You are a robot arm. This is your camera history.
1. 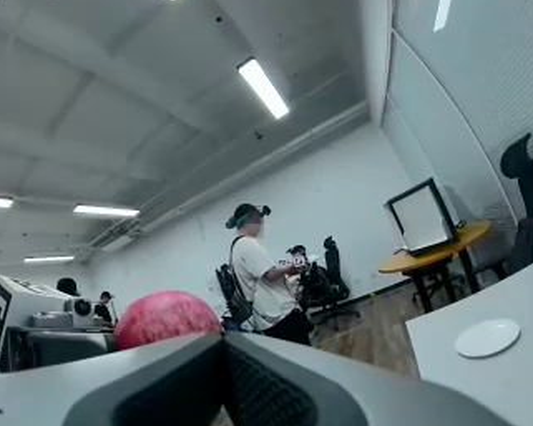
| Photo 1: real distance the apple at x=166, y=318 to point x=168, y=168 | 531cm |
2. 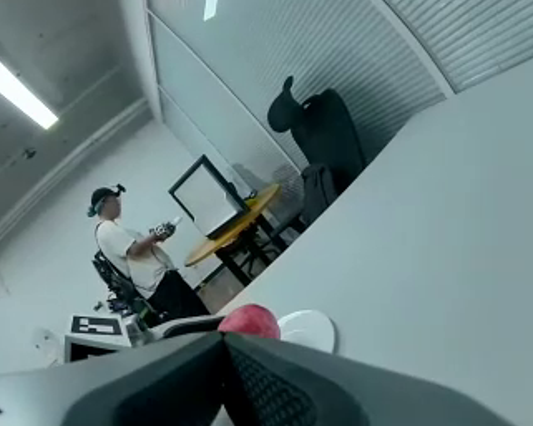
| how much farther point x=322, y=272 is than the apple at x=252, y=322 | 19cm |
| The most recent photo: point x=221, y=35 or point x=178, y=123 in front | point x=221, y=35 |
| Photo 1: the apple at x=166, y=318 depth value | 14cm |
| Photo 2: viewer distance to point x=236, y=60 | 133cm |
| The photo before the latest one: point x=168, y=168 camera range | 496cm |
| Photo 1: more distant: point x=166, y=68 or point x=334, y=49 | point x=334, y=49 |
